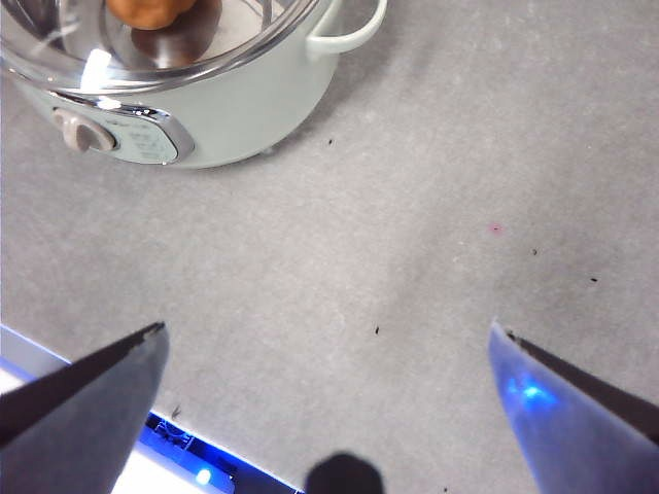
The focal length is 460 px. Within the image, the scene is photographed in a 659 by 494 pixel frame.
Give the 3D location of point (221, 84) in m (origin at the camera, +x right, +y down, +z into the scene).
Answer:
(-0.069, -0.096, 0.279)

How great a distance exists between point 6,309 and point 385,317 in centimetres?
29.8

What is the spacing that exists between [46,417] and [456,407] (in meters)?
0.34

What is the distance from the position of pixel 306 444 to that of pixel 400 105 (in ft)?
0.98

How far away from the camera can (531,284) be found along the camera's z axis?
391mm

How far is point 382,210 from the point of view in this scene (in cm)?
39.9

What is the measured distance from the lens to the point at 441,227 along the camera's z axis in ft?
1.31

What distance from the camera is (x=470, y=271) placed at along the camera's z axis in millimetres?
391

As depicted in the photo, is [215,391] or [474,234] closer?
[215,391]

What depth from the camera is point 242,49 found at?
27.0 centimetres

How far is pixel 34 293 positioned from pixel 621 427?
41.0cm

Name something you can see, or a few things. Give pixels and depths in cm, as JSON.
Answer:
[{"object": "potato", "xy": [147, 19], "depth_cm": 33.3}]

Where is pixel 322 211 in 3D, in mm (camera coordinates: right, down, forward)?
(-13, -29, 396)

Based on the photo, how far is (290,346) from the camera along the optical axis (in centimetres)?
36.9

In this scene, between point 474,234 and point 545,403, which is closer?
point 545,403

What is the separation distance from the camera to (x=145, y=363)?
3.86 inches

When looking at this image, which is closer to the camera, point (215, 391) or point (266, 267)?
point (215, 391)

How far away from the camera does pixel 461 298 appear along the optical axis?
38.5cm
